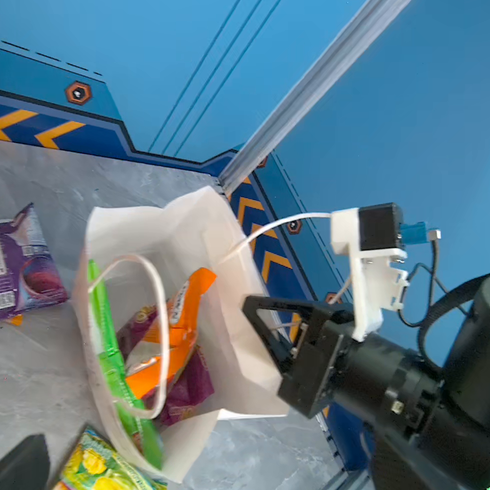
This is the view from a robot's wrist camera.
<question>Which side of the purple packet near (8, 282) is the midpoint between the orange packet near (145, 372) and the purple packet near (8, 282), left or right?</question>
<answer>right</answer>
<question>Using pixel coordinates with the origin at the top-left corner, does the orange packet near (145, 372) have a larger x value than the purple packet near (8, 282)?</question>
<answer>yes</answer>
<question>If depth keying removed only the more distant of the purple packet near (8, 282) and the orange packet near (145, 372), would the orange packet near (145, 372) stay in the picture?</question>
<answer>yes</answer>
